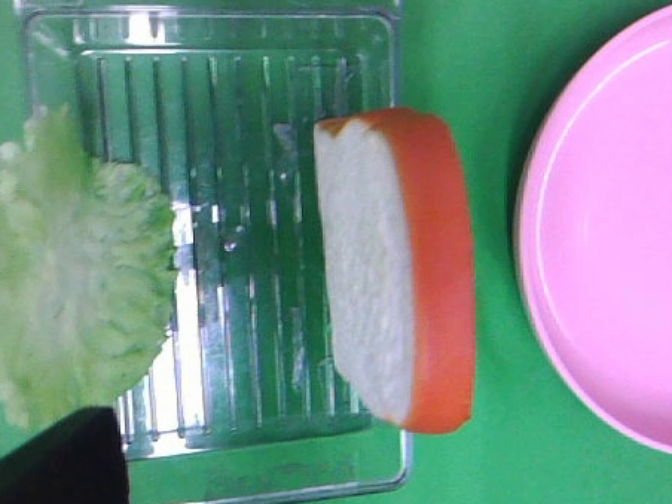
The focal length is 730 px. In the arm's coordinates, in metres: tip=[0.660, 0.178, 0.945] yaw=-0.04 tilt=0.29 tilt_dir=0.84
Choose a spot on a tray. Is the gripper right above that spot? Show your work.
Tray: pixel (201, 79)
Going straight down, the gripper lands at: (306, 265)
Gap right in the image ≈ -0.044 m
Gap up in the image ≈ 0.078 m
Image right, in the arm's axes = (cos(yaw), sin(yaw)) = (cos(-0.04), sin(-0.04)) = (0.999, -0.040)
Image up, in the arm's axes = (-sin(yaw), cos(yaw)) = (0.040, 0.999)
Move = gap right × image right + gap up × image up = -0.044 × (0.999, -0.040) + 0.078 × (0.040, 0.999) = (-0.041, 0.080) m
Goal = tip + move = (0.660, 0.178) + (-0.041, 0.080) = (0.619, 0.258) m
Length of the move = √((-0.041)² + 0.080²) = 0.090 m
Lined up (within 0.02 m)? 0.090 ≥ 0.02, so no
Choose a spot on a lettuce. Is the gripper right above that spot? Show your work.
Lettuce: pixel (66, 275)
Going straight down, the gripper lands at: (306, 265)
Gap right in the image ≈ -0.091 m
Gap up in the image ≈ 0.001 m
Image right, in the arm's axes = (cos(yaw), sin(yaw)) = (cos(-0.04), sin(-0.04)) = (0.999, -0.040)
Image up, in the arm's axes = (-sin(yaw), cos(yaw)) = (0.040, 0.999)
Move = gap right × image right + gap up × image up = -0.091 × (0.999, -0.040) + 0.001 × (0.040, 0.999) = (-0.091, 0.005) m
Goal = tip + move = (0.660, 0.178) + (-0.091, 0.005) = (0.569, 0.183) m
Length of the move = √((-0.091)² + 0.005²) = 0.091 m
Lined up (within 0.02 m)? 0.091 ≥ 0.02, so no
